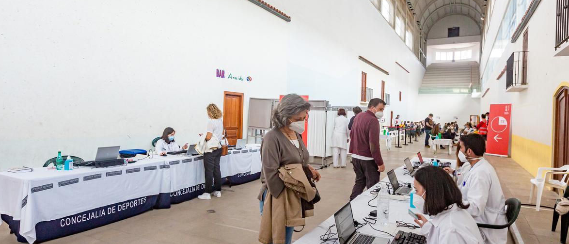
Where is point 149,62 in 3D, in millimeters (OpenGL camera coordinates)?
(-2540, 1121, -5948)

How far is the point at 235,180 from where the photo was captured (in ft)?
19.3

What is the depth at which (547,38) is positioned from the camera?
5.74m

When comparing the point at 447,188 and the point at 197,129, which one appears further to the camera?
the point at 197,129

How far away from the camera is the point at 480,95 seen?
25.7 m

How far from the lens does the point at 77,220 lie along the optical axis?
3548 millimetres

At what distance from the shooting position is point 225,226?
3805 mm

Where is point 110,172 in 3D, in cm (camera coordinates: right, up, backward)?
(-210, -61, -385)

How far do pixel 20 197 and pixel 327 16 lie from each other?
11.1 meters

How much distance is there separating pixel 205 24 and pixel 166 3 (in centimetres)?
107

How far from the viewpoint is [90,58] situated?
198 inches

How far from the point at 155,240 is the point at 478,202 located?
305 cm

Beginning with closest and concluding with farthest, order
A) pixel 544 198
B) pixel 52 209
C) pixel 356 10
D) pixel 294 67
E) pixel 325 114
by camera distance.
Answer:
pixel 52 209 < pixel 544 198 < pixel 325 114 < pixel 294 67 < pixel 356 10

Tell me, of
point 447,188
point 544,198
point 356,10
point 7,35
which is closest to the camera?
point 447,188

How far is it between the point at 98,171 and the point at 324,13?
1014 centimetres

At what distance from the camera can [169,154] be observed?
17.0ft

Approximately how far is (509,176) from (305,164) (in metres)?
6.88

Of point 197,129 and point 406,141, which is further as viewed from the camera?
point 406,141

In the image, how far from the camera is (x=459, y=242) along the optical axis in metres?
1.48

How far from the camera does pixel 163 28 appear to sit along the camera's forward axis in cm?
620

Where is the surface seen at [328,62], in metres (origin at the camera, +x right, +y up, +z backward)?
(1.78, 2.37, -12.56)

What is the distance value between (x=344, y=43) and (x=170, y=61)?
30.5 feet
